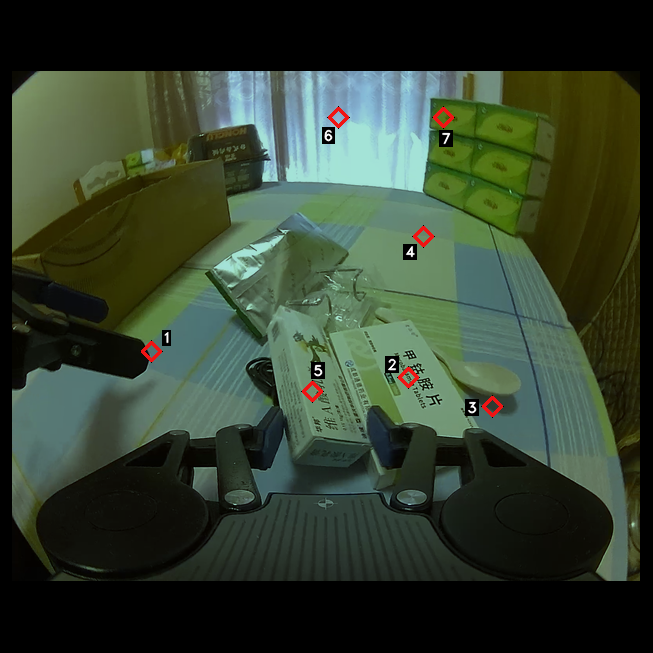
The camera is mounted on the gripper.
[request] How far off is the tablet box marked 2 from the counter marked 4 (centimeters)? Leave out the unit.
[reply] 31.8
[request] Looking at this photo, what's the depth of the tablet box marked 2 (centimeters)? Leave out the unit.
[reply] 19.4
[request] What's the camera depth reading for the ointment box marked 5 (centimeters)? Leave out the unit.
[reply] 14.0
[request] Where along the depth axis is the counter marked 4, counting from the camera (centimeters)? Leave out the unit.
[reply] 42.8
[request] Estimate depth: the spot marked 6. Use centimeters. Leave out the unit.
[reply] 118.5
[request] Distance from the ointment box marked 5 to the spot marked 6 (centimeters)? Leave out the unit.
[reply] 157.4
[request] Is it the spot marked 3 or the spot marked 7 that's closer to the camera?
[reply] spot marked 3
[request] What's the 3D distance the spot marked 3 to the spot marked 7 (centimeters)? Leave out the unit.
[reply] 59.3
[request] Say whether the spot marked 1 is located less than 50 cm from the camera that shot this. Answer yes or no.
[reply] yes
